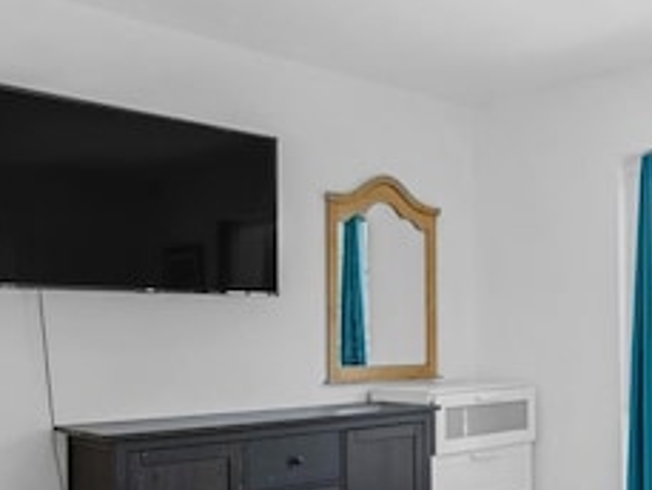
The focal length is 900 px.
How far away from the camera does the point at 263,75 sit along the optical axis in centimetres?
418

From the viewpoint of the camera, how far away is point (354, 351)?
437 cm

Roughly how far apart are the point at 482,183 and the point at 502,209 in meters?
0.22

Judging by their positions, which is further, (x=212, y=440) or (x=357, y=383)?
(x=357, y=383)

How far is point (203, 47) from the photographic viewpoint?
3996 mm

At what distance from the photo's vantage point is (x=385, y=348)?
450 centimetres

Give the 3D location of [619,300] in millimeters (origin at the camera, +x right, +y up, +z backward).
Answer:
(1427, -267, -4210)

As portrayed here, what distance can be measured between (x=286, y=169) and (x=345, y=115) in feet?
1.52

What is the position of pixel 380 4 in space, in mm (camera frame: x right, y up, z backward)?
(224, 902, -3549)

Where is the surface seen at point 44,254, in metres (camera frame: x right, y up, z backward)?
(-0.95, -0.05, -3.26)

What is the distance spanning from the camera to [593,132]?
4.38 m

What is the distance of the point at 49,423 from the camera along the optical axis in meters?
3.41

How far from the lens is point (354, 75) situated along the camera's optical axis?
449 cm

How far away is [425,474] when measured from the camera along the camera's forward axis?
12.9 feet

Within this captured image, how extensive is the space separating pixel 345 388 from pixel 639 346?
1414 mm

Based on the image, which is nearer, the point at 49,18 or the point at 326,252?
the point at 49,18

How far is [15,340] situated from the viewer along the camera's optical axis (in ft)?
11.1

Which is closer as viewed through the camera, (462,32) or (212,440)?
(212,440)

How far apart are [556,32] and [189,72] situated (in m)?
1.54

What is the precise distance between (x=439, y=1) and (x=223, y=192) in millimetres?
1137

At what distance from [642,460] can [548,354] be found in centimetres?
77
